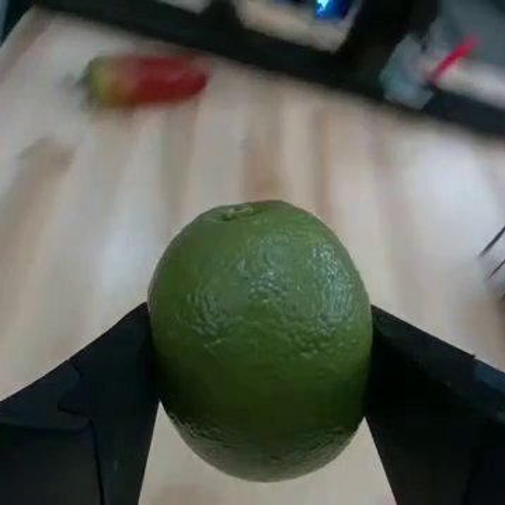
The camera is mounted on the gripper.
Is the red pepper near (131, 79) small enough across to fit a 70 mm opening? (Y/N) Y
